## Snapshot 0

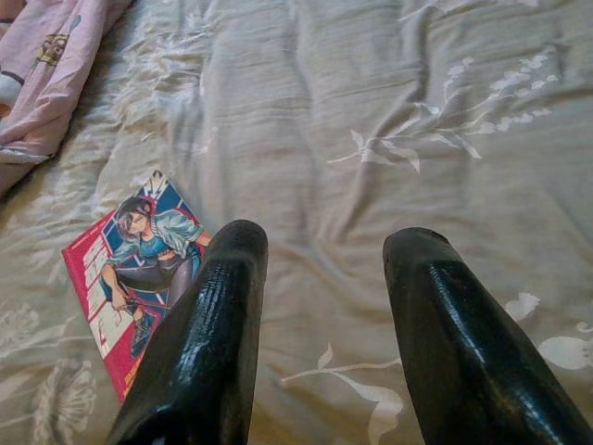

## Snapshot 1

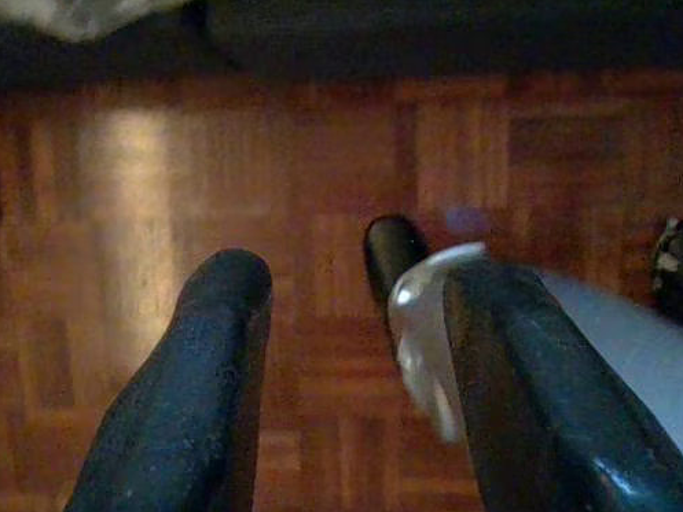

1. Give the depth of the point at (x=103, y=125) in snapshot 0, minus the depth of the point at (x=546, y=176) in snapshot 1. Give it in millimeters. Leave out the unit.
-104
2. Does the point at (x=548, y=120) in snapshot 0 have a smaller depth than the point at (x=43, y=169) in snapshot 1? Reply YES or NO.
YES.
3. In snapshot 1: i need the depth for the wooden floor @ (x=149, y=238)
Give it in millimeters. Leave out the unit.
686
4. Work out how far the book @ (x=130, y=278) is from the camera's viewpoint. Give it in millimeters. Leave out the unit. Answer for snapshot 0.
371
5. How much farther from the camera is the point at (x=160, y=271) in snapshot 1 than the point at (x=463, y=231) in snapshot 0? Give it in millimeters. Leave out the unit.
379
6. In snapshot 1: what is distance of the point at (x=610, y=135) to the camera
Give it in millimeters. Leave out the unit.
638
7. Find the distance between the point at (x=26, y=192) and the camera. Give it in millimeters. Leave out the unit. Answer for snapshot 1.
688
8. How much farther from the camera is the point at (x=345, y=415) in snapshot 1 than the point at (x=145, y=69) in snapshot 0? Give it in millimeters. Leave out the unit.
117
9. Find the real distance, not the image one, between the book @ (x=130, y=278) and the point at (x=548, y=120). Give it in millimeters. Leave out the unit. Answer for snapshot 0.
427
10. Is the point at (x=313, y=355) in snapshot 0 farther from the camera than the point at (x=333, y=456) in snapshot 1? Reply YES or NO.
NO.
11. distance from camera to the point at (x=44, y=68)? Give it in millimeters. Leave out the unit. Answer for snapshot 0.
608
